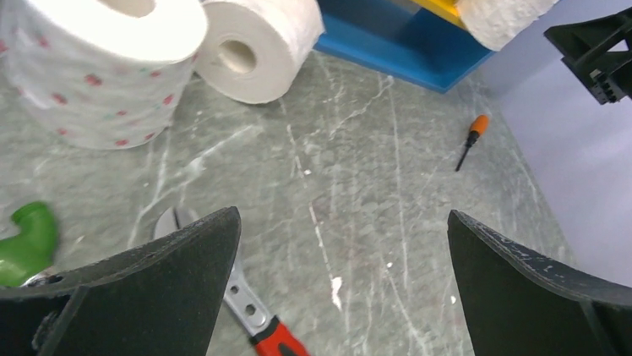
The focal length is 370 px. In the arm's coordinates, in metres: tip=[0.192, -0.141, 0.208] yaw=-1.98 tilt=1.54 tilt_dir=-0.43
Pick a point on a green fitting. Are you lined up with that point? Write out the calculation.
Green fitting: pixel (25, 248)
Where the gripper would land if it went straight down: (191, 320)
Offset right in the image ≈ -0.112 m
Offset up in the image ≈ 0.018 m
Image right, in the arm's axes = (cos(yaw), sin(yaw)) = (cos(-1.98), sin(-1.98)) = (-0.398, -0.917)
Image up, in the arm's axes = (-sin(yaw), cos(yaw)) = (0.917, -0.398)
Move = offset right · image right + offset up · image up = -0.112 · (-0.398, -0.917) + 0.018 · (0.917, -0.398) = (0.061, 0.096) m
Target = tip + move = (0.192, -0.141) + (0.061, 0.096) = (0.253, -0.045) m
Distance to move = √(0.061² + 0.096²) = 0.114 m
Lined up (within 0.02 m)? 0.114 ≥ 0.02, so no
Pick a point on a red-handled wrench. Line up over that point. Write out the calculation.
Red-handled wrench: pixel (285, 353)
Where the gripper would land if it went straight down: (191, 320)
Offset right in the image ≈ 0.075 m
Offset up in the image ≈ -0.017 m
Image right, in the arm's axes = (cos(yaw), sin(yaw)) = (cos(-1.98), sin(-1.98)) = (-0.398, -0.917)
Image up, in the arm's axes = (-sin(yaw), cos(yaw)) = (0.917, -0.398)
Move = offset right · image right + offset up · image up = 0.075 · (-0.398, -0.917) + (-0.017) · (0.917, -0.398) = (-0.045, -0.062) m
Target = tip + move = (0.192, -0.141) + (-0.045, -0.062) = (0.147, -0.203) m
Distance to move = √((-0.045)² + (-0.062)²) = 0.077 m
Lined up already (within 0.02 m)? 0.077 ≥ 0.02, so no
